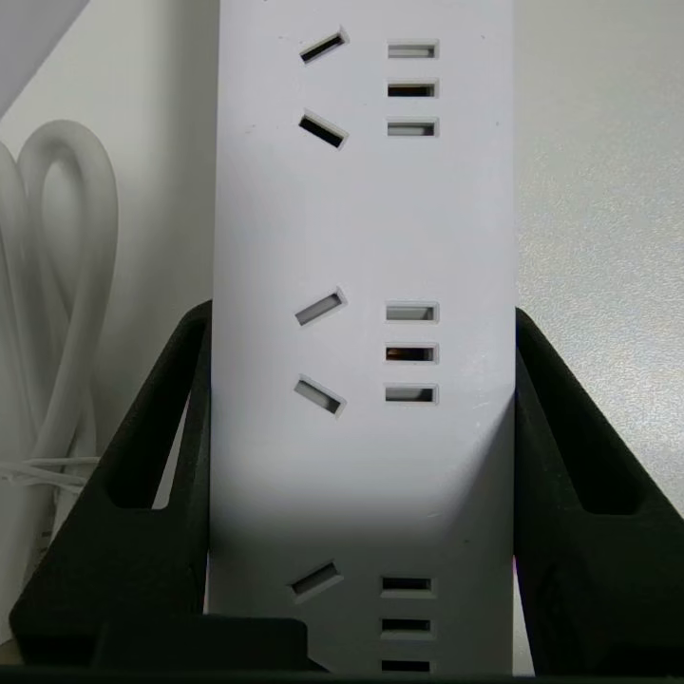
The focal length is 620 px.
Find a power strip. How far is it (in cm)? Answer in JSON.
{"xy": [364, 371], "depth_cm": 10.5}
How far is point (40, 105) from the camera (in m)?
0.168
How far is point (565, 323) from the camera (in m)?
0.149
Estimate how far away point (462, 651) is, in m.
0.102
